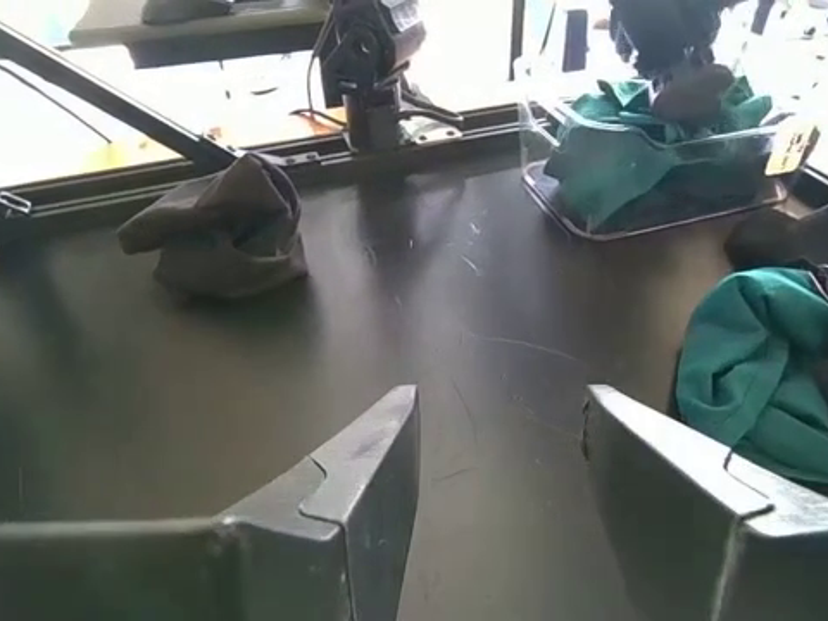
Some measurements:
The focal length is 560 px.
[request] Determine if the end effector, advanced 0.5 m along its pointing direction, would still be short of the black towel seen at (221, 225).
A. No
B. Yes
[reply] A
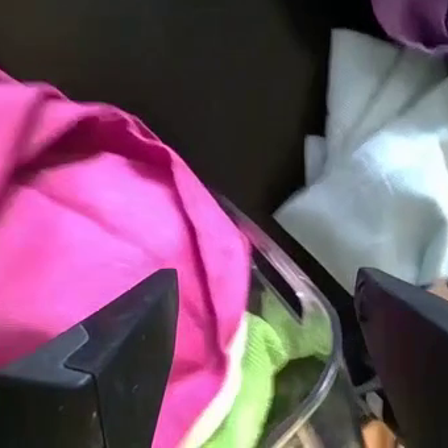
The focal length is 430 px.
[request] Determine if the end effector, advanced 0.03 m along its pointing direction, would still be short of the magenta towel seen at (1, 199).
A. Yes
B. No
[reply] A
